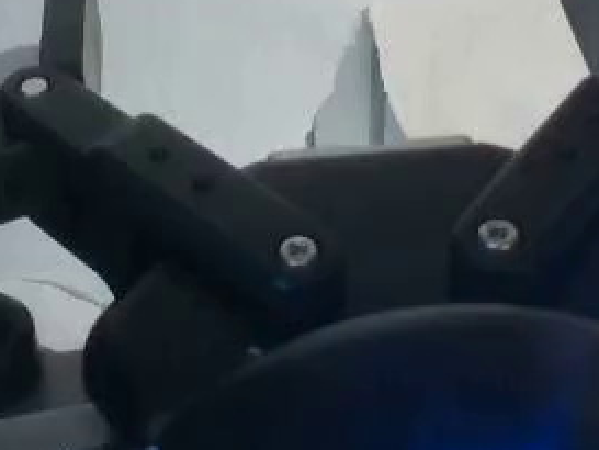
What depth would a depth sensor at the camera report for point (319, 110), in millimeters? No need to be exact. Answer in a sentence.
Point (319, 110) appears at a camera distance of 749 mm.

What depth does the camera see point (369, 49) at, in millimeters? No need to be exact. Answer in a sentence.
Point (369, 49) has a depth from the camera of 713 mm.

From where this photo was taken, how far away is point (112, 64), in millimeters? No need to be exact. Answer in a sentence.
In camera coordinates, point (112, 64) has a depth of 716 mm.

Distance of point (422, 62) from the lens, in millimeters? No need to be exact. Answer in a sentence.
The z-distance from the camera to point (422, 62) is 722 mm.

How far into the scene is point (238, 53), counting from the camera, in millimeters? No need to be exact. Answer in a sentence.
Point (238, 53) has a depth from the camera of 715 mm.

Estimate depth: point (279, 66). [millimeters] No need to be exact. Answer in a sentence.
By my estimate, point (279, 66) is 724 mm from the camera.

